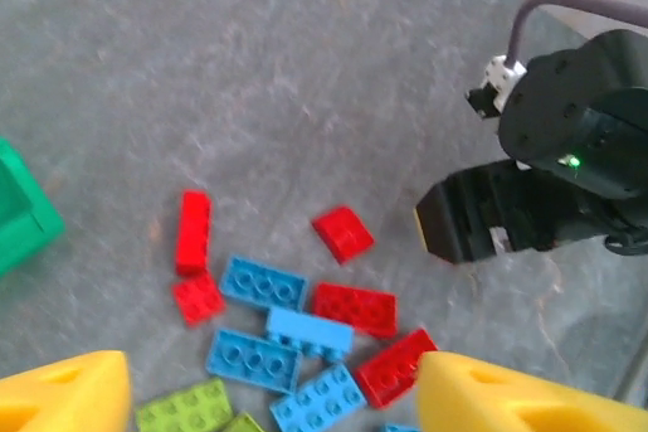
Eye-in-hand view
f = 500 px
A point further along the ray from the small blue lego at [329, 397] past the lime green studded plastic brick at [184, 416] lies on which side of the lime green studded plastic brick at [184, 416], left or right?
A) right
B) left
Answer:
B)
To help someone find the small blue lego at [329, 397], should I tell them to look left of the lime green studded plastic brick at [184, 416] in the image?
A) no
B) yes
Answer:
A)
